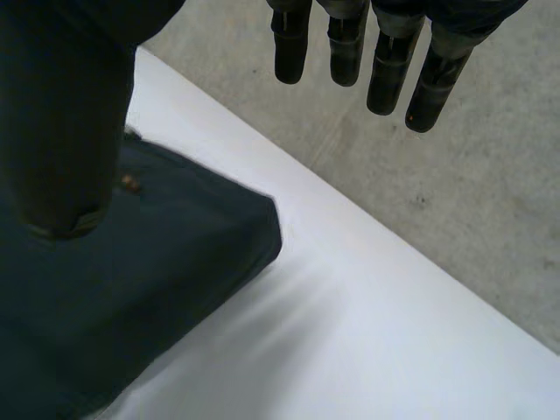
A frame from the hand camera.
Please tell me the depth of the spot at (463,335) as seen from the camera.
~42.9 cm.
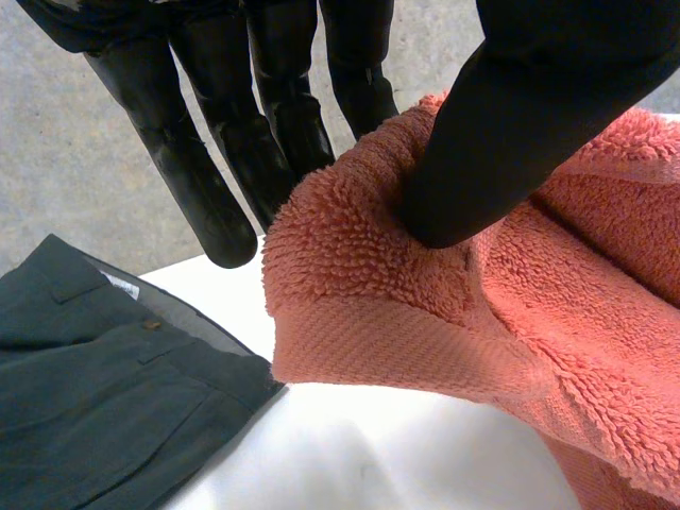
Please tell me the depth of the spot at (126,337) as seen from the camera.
~38.3 cm.
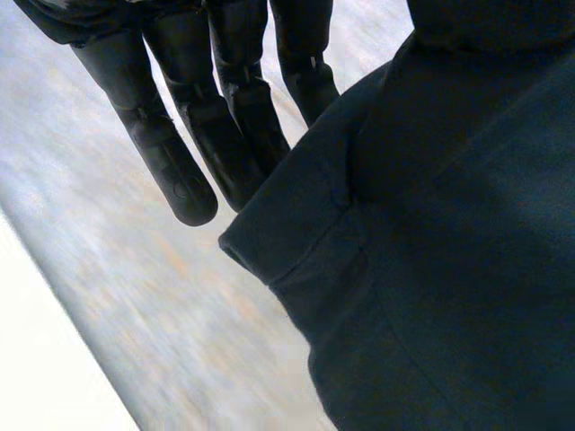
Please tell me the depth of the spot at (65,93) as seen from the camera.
~74.2 cm.
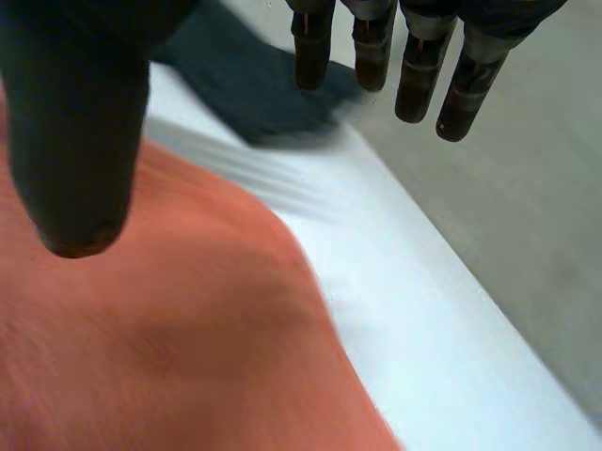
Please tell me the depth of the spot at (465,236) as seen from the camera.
~66.4 cm.
